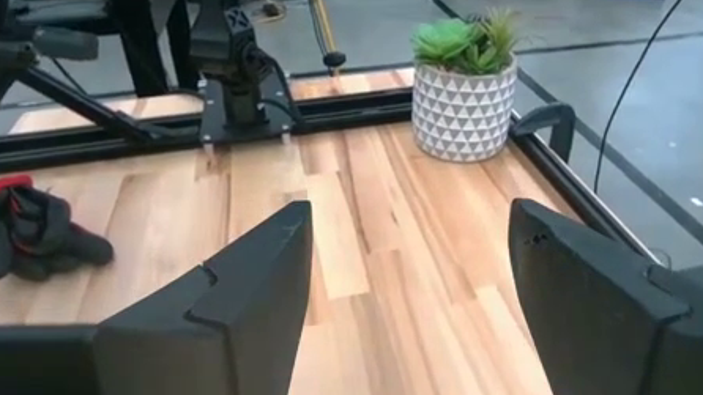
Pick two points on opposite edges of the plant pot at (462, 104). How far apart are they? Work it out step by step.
Actual span ≈ 12.6 cm
Edge pixels: (413, 111), (511, 111)
Apparent span = 511 − 413 = 98 px
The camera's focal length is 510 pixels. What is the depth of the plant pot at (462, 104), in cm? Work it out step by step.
Distance = focal length × actual span ÷ apparent span = 510 × 12.6 ÷ 98 = 65.6 cm
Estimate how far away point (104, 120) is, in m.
0.677
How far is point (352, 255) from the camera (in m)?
0.533
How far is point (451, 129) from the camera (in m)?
0.650
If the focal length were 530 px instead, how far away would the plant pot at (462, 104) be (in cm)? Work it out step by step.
Distance = focal length × actual span ÷ apparent span = 530 × 12.6 ÷ 98 = 68.1 cm
